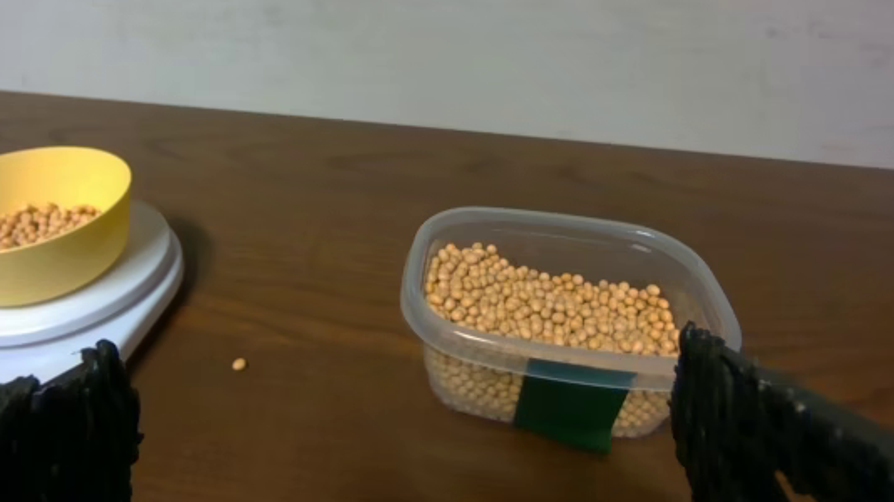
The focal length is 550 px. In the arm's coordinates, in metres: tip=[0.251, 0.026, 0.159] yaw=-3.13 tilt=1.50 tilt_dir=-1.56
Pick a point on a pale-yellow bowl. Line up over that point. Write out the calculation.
Pale-yellow bowl: at (22, 275)
Going straight down, the gripper lands: below the image
Error right in the image: about -0.188 m
Error up in the image: about 0.159 m
Image right, in the arm's axes = (cos(yaw), sin(yaw)) = (cos(-3.13), sin(-3.13)) = (-1.000, -0.012)
Image up, in the arm's axes = (-sin(yaw), cos(yaw)) = (0.012, -1.000)
Move = error right * image right + error up * image up = -0.188 * (-1.000, -0.012) + 0.159 * (0.012, -1.000) = (0.190, -0.157) m
Goal = tip + move = (0.251, 0.026) + (0.190, -0.157) = (0.441, -0.131) m
Distance to move = sqrt(0.190^2 + (-0.157)^2) = 0.246 m
Lined up before moving (within 0.02 m)? 0.246 >= 0.02, so no
